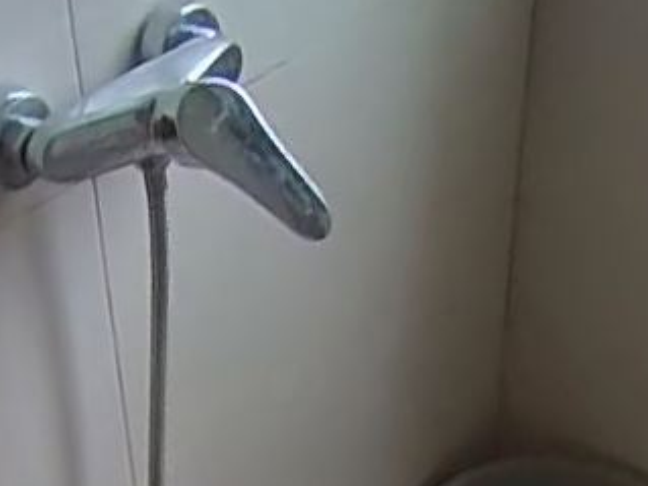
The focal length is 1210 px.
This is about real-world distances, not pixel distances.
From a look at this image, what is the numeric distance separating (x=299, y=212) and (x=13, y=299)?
0.622 feet

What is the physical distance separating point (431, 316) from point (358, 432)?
0.205 m

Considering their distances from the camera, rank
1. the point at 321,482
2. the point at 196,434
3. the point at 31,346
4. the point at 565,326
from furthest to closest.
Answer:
the point at 565,326, the point at 321,482, the point at 196,434, the point at 31,346

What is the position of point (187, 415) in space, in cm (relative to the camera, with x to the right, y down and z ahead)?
(-10.2, 13.0, 89.7)

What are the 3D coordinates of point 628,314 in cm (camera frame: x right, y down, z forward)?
(29.2, 7.0, 121.6)

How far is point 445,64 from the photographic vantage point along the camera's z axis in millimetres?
1147

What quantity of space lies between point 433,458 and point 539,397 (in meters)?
0.126

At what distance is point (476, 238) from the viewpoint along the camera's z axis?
1265mm

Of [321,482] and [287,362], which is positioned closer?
[287,362]

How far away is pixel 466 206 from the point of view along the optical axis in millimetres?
1246

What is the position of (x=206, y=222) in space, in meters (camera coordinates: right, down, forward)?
(-0.072, -0.013, 0.740)

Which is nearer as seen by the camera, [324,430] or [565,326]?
[324,430]

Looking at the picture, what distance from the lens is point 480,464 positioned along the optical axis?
130.8cm

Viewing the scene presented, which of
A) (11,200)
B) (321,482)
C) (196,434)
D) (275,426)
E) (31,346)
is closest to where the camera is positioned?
(11,200)

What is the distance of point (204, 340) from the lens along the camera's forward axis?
0.867 meters

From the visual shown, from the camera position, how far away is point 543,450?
51.55 inches

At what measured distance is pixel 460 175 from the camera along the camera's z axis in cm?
123.0

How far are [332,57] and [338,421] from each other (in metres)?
0.326

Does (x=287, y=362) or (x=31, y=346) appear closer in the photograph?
(x=31, y=346)

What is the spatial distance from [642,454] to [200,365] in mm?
561

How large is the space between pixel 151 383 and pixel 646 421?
601 millimetres

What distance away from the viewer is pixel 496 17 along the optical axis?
1.158 meters

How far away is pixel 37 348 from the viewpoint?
2.566ft
